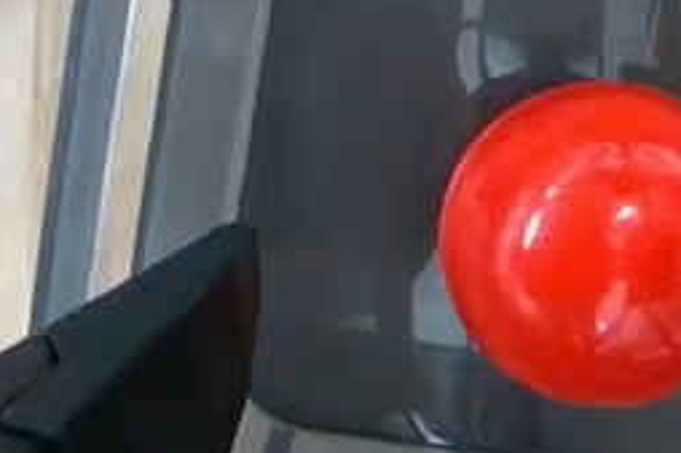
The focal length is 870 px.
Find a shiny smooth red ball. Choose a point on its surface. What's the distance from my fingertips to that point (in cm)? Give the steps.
Where the fingertips would meet: at (510, 270), depth: about 11.0 cm
Shiny smooth red ball: at (599, 242), depth: about 13.4 cm
Ahead = object depth - fingertip depth = 13.4 - 11.0 = 2.4 cm
Right of the fingertips: about 1.6 cm
Down from the fingertips: about 0.0 cm
Total distance = sqrt(ahead^2 + right^2 + down^2) = sqrt(2.4^2 + 1.6^2 + 0.0^2) = 2.9 cm
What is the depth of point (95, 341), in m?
0.072
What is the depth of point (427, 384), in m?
0.182
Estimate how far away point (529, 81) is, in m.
0.178
